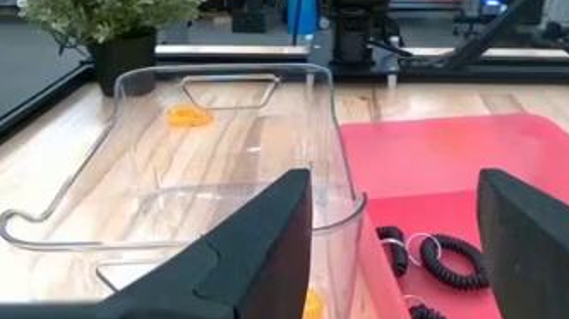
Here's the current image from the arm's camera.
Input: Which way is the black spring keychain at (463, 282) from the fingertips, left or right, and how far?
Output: Right by 0.065 meters
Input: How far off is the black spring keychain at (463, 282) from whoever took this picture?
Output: Approximately 0.362 meters
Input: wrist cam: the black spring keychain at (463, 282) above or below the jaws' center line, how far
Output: Down by 0.179 meters
